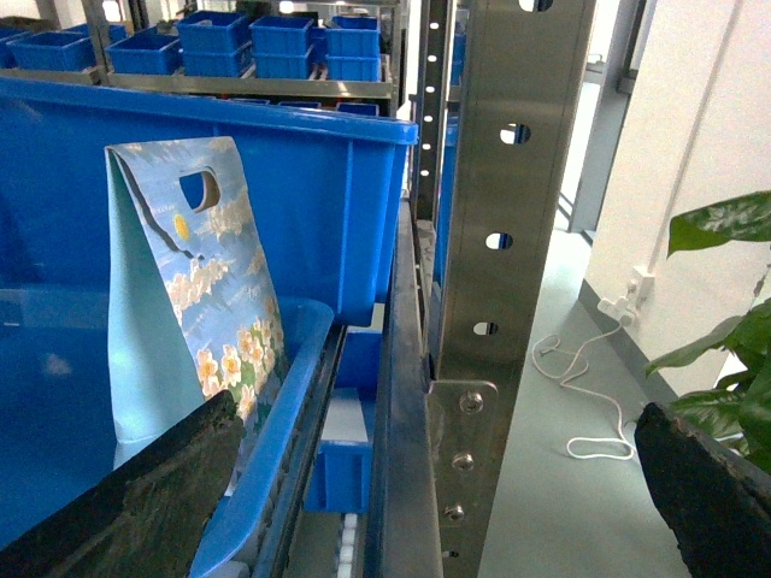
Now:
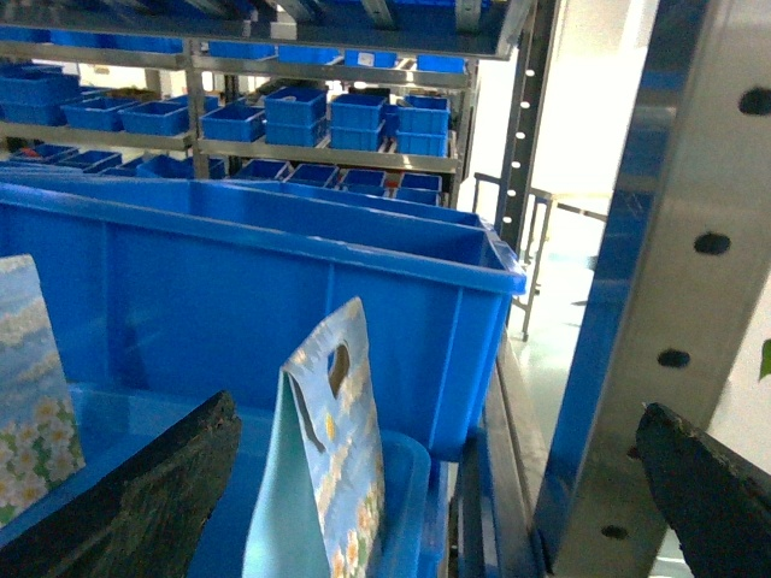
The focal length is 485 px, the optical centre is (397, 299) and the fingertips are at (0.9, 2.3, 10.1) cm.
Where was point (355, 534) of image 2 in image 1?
[236, 352]
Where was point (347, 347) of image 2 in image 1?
[215, 176]
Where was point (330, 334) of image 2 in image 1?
[187, 153]
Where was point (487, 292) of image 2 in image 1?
[377, 142]
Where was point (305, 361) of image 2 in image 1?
[140, 152]
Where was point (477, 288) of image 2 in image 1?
[366, 139]
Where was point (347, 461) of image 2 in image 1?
[221, 284]
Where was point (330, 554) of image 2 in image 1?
[194, 350]
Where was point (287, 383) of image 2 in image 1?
[114, 163]
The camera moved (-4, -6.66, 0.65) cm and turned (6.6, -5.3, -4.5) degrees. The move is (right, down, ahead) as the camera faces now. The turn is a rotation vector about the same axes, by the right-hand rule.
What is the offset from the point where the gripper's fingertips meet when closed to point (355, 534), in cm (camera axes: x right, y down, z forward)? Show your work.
Match in image 1: (236, 352)
Lens distortion: small
With the camera's turn undone = (236, 352) rotated by (-6.6, 5.3, 4.5) degrees = (276, 396)
Parallax in y = 396 − 534 = -138 px
Pixels from centre = 396 − 299 = 97 px
Depth = (focal length × move down − pixels from centre × move ahead) ÷ parallax = (485 × (-6.66) − 97 × 0.65) ÷ (-138) = (-3230.1 − 63.05) ÷ (-138) = -3293.15 ÷ (-138) = 23.9 cm
Right of the camera = (x − centre x) × depth ÷ focal length = (355 − 397) × 23.9 ÷ 485 = -2.1 cm
Down from the camera = (y − centre y) × depth ÷ focal length = (534 − 299) × 23.9 ÷ 485 = 11.6 cm
Offset = (right, down, depth) − fingertips = (-2.1, 11.6, 23.9) − (0.9, 2.3, 10.1) = (-3.0, 9.3, 13.8) cm
Between the fingers? no
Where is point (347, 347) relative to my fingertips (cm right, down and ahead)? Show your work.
Match in image 1: (215, 176)
Lens distortion: small
With the camera's turn undone = (215, 176) rotated by (-6.6, 5.3, 4.5) degrees = (276, 225)
Parallax in y = 225 − 347 = -122 px
Pixels from centre = 225 − 299 = -74 px
Depth = (focal length × move down − pixels from centre × move ahead) ÷ parallax = (485 × (-6.66) − (-74) × 0.65) ÷ (-122) = (-3230.1 − (-48.1)) ÷ (-122) = -3182 ÷ (-122) = 26.1 cm
Right of the camera = (x − centre x) × depth ÷ focal length = (347 − 397) × 26.1 ÷ 485 = -2.7 cm
Down from the camera = (y − centre y) × depth ÷ focal length = (347 − 299) × 26.1 ÷ 485 = 2.6 cm
Offset = (right, down, depth) − fingertips = (-2.7, 2.6, 26.1) − (0.9, 2.3, 10.1) = (-3.6, 0.3, 16.0) cm
Between the fingers? no
